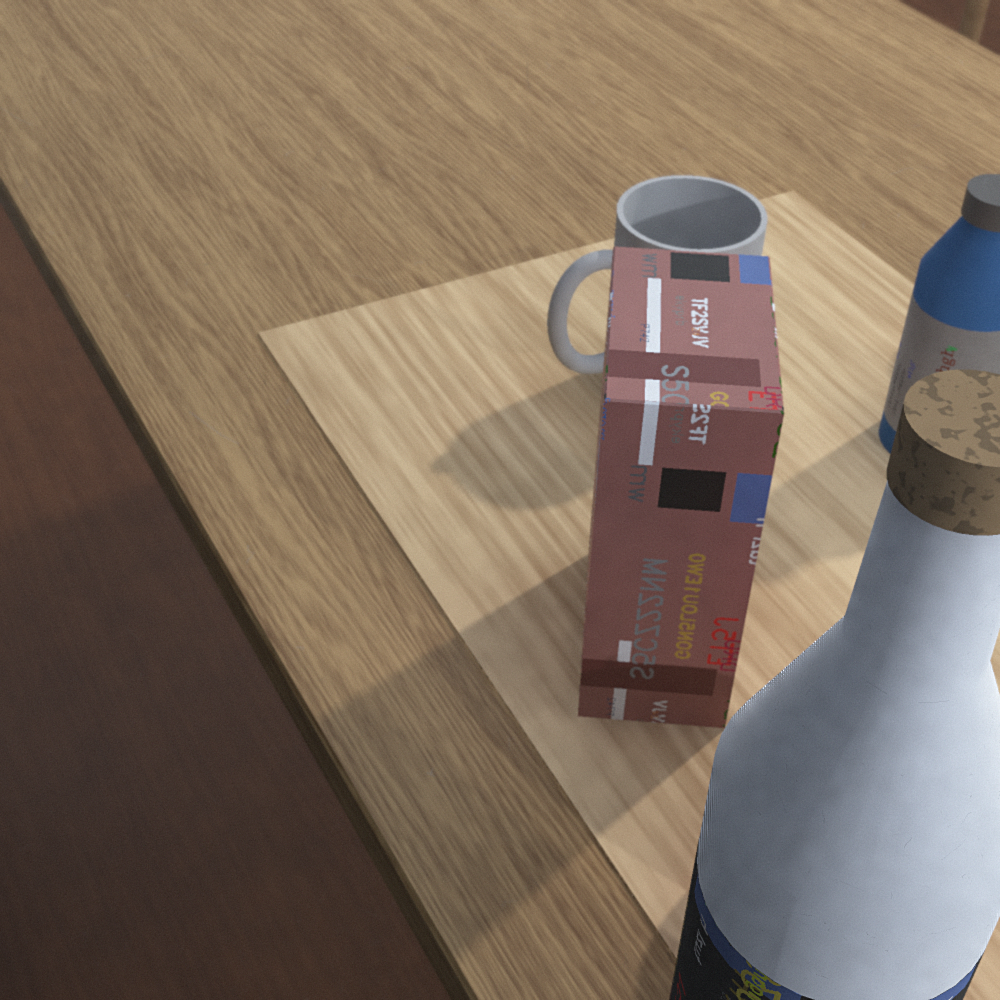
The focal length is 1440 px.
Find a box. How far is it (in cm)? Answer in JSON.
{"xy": [678, 482], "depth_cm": 51.4}
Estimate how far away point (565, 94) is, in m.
1.041
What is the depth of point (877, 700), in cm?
30.7
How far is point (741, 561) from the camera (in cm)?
53.7
